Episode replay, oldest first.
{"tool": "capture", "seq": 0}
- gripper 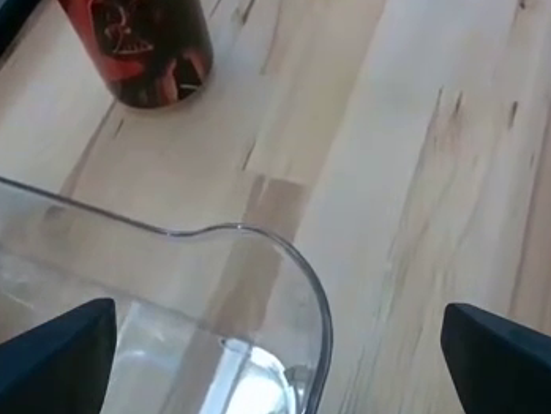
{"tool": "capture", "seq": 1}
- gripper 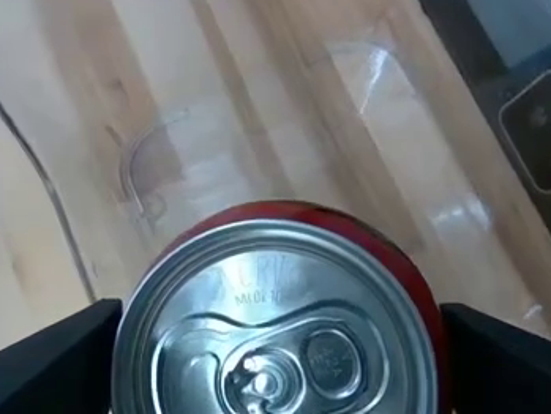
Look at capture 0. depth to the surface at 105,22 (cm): 23.1
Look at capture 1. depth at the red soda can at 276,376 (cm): 8.3
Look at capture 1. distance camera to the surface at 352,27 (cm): 26.4
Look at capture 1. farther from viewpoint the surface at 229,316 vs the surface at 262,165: surface at 262,165
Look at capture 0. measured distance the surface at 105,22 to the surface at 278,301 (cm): 14.9
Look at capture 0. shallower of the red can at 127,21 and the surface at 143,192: red can at 127,21
